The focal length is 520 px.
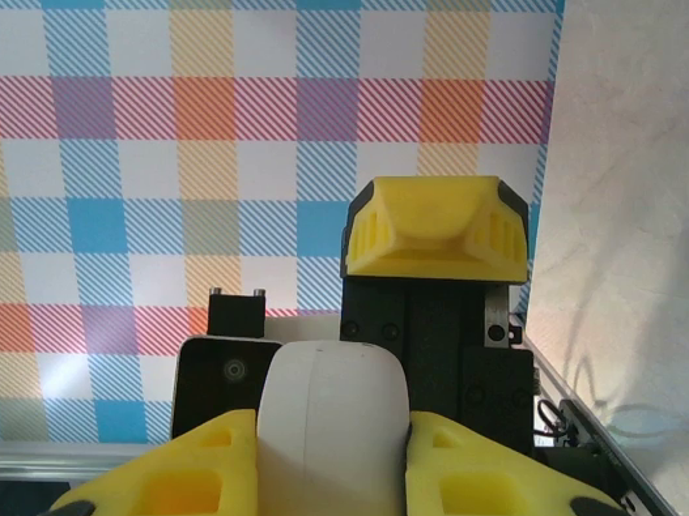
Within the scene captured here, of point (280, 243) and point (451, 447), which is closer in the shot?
point (451, 447)

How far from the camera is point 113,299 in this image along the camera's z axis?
80.3cm

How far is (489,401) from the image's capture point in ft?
0.572

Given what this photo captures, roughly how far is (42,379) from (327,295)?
1.670 ft

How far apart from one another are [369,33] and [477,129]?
0.669 ft

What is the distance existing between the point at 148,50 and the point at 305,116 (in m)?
0.236

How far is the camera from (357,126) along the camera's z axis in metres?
0.732

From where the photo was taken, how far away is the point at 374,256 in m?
0.142

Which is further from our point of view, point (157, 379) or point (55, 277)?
point (157, 379)

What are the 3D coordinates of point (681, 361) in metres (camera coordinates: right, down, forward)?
(0.273, 0.084, 0.426)

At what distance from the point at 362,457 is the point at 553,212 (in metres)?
0.650

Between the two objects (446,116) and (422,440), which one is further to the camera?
(446,116)

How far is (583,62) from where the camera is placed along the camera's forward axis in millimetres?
589

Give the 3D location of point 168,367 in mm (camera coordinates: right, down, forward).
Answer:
(-292, 182, 839)

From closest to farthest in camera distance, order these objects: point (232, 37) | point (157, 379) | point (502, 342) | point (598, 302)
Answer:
point (502, 342) < point (598, 302) < point (232, 37) < point (157, 379)

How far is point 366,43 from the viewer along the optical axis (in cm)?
70.0

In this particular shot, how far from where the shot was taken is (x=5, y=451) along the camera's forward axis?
0.889 m

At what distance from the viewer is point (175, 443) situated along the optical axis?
3.07 inches

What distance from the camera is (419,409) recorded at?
0.600 feet

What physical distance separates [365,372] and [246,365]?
10.8 centimetres

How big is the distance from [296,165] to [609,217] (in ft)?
1.356

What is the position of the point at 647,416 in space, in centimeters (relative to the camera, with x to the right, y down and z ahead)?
(27.0, 14.1, 46.9)

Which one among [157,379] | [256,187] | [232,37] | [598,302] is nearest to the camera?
[598,302]
